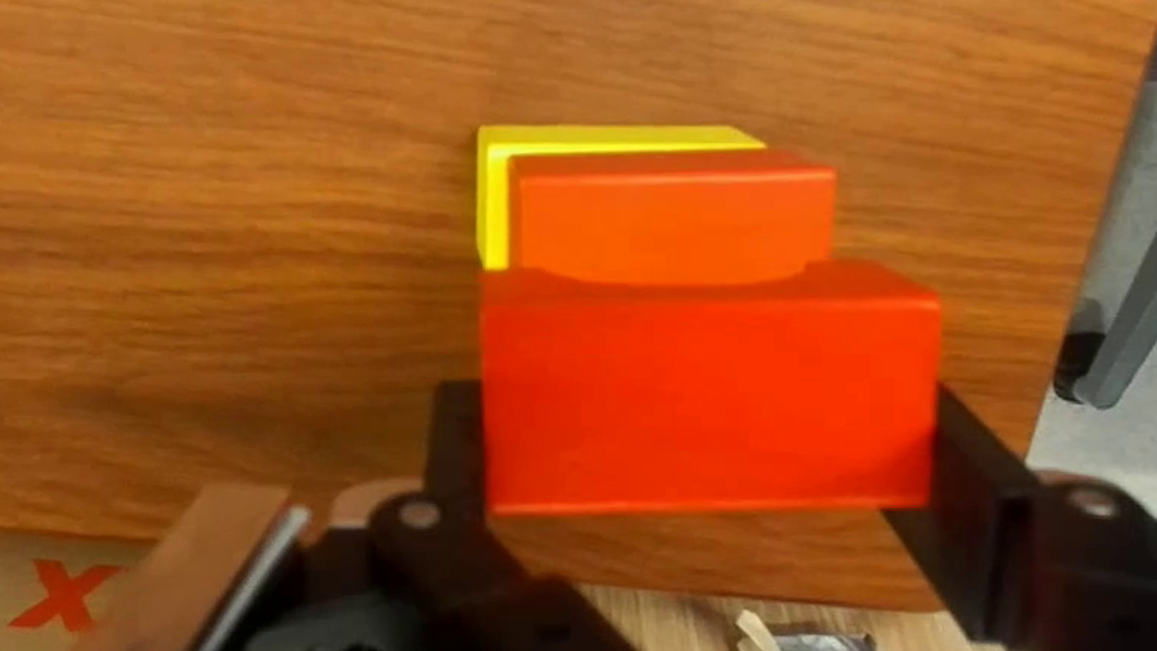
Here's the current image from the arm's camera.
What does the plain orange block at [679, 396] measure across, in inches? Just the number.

1.2

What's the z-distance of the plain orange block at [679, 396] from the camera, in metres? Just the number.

0.149

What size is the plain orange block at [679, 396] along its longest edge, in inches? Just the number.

2.4

